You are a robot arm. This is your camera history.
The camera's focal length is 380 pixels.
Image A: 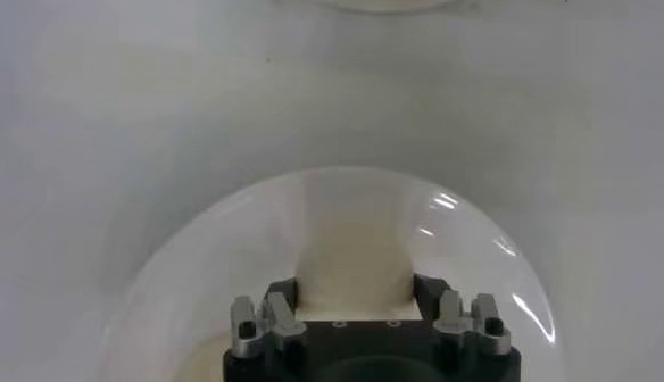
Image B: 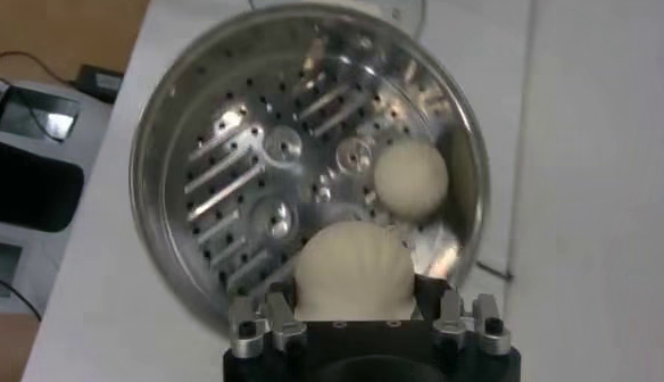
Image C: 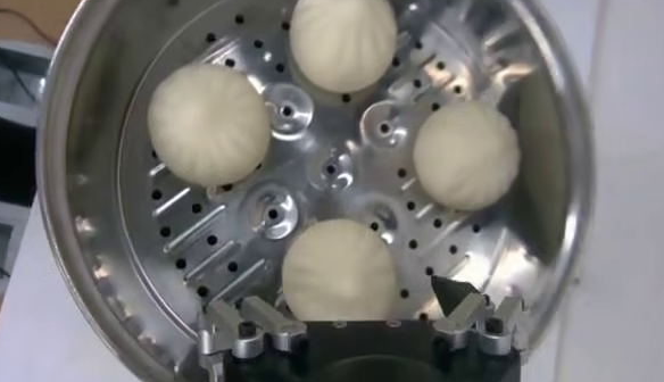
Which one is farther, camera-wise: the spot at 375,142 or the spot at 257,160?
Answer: the spot at 375,142
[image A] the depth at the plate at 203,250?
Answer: approx. 23.4 centimeters
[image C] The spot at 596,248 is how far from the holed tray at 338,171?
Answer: approx. 33.0 centimeters
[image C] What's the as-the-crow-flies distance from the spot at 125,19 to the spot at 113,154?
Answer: approx. 7.8 centimeters
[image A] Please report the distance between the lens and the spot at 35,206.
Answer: approx. 24.1 centimeters
